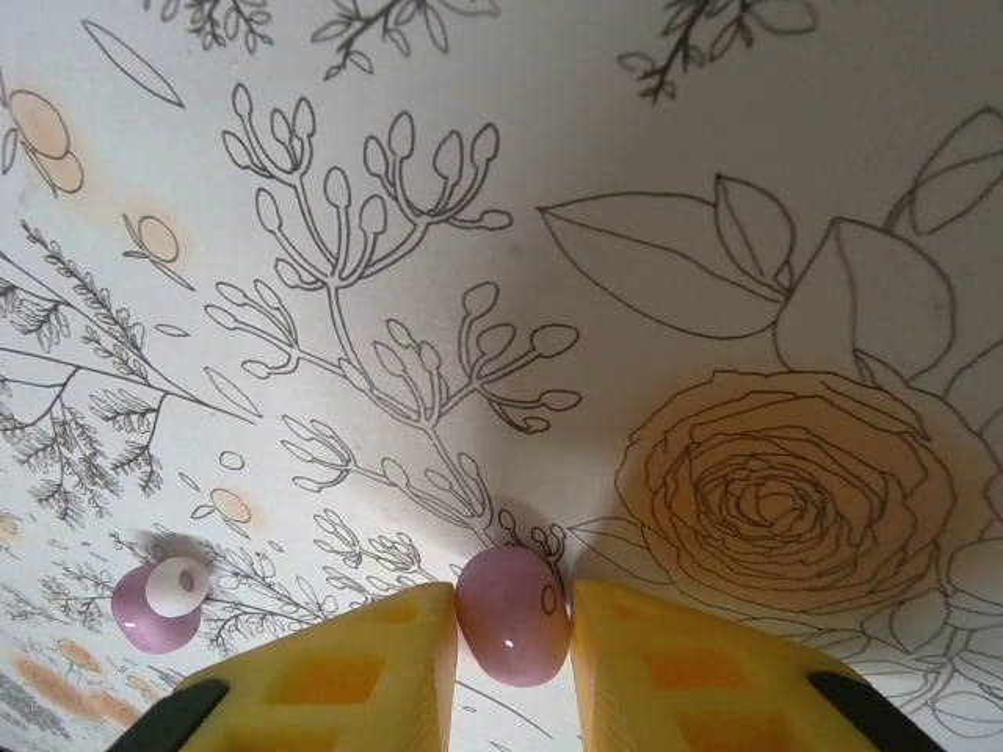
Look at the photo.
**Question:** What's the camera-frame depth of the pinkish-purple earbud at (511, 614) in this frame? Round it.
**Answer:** roughly 9 cm

